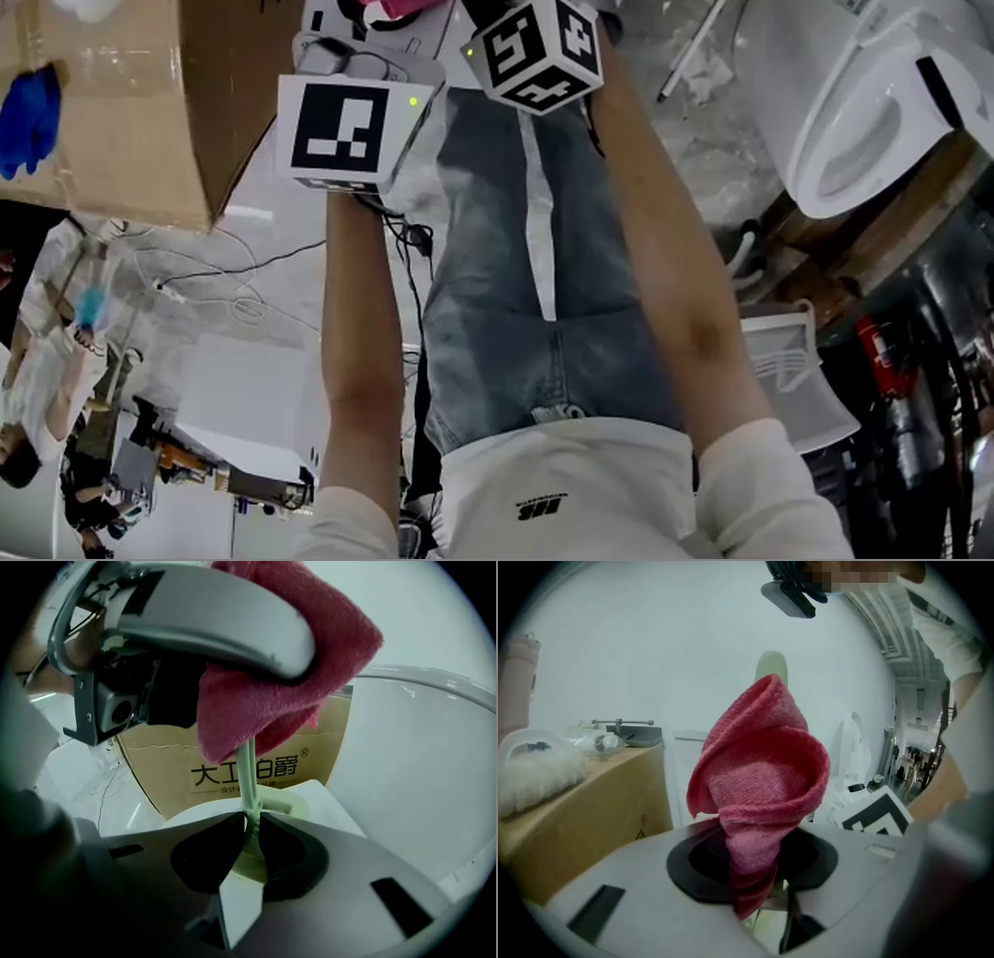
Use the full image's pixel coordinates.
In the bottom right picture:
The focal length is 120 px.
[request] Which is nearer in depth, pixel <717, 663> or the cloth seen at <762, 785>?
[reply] the cloth seen at <762, 785>
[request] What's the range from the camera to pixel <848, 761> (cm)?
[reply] 61.2 cm
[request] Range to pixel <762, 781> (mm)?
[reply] 67 mm
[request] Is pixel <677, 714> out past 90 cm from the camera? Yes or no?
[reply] no
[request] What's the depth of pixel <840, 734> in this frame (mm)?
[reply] 709 mm
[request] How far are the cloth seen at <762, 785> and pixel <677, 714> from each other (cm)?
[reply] 49.4 cm
